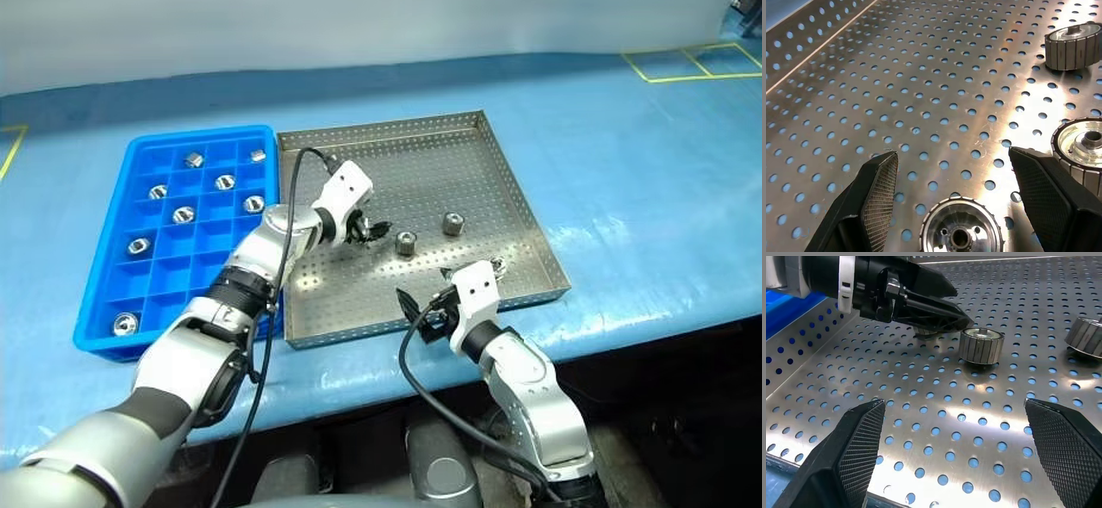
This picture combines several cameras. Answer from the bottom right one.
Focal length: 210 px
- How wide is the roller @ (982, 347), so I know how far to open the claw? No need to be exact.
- I'd say 4 cm.
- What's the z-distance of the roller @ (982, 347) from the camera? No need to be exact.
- Roughly 18 cm.
